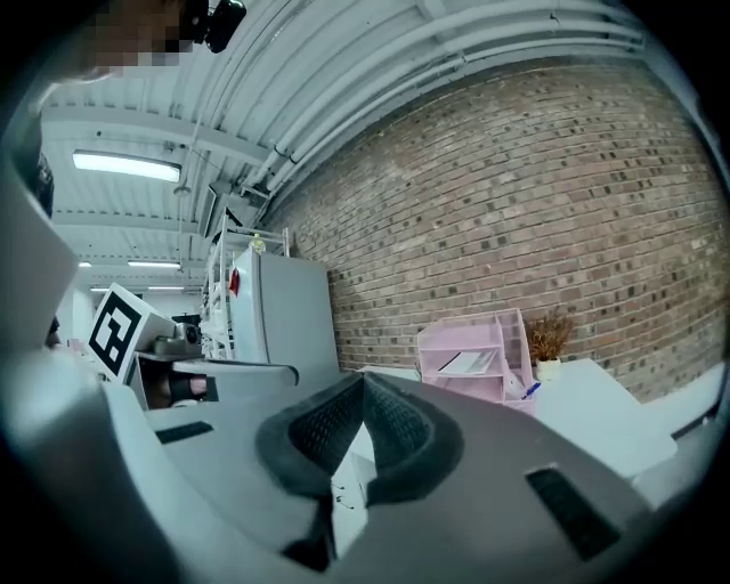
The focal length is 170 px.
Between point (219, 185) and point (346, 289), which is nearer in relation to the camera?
point (346, 289)

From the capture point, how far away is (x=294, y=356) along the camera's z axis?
88.7cm

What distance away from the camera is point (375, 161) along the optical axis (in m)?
1.038

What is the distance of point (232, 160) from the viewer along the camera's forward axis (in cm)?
138.2

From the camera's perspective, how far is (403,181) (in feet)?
3.026

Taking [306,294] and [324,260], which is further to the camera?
[324,260]

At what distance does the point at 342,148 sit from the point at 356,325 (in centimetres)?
146.1

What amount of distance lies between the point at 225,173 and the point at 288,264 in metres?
1.816

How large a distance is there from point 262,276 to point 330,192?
3.017 feet

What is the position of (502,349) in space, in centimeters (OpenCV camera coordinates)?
(33.4, 14.6, 33.3)

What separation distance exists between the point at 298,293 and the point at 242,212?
180.0 centimetres

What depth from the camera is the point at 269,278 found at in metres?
0.853

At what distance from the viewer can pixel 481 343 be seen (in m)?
0.384

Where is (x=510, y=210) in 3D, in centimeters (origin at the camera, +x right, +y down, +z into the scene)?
(66.7, -35.3, 59.7)

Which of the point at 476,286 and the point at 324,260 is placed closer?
the point at 476,286

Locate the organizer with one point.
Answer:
[478,357]

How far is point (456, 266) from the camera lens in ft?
2.495

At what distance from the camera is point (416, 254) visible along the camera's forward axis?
0.885 meters
